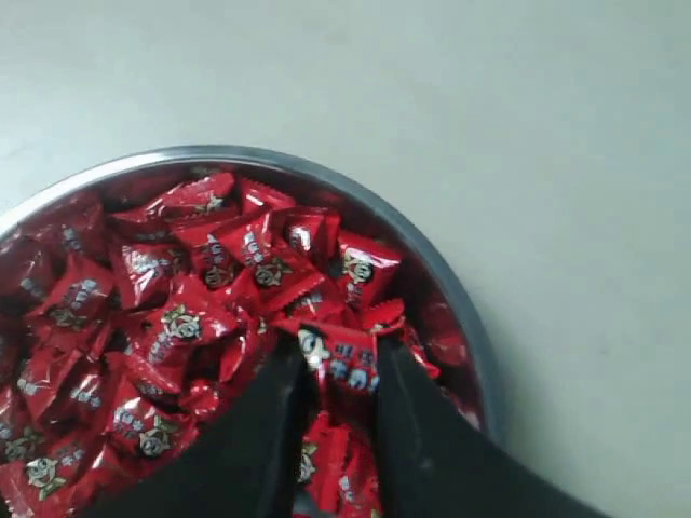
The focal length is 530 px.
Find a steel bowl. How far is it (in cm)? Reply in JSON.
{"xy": [443, 312], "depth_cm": 21.3}
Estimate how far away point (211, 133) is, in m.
0.28
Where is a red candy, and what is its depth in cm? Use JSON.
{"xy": [370, 263], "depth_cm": 22.4}
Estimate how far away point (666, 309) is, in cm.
24.7
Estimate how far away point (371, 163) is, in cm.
27.3
